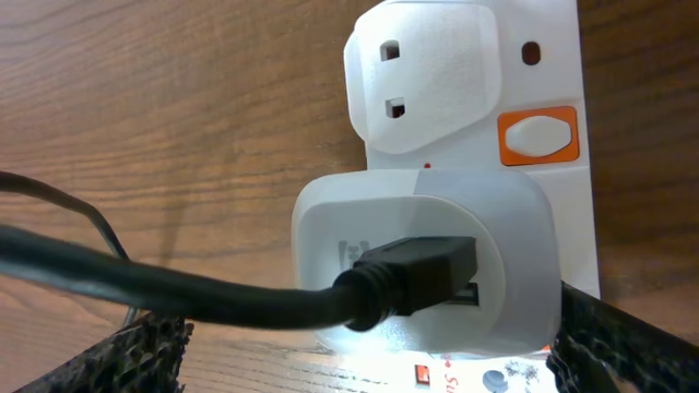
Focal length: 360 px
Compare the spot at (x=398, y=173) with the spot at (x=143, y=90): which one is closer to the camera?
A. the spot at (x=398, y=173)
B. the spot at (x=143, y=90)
A
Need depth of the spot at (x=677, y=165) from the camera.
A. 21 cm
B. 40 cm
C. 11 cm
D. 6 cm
C
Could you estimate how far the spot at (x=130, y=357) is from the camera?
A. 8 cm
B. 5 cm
A
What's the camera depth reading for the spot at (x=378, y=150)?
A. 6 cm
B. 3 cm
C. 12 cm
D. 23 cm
C
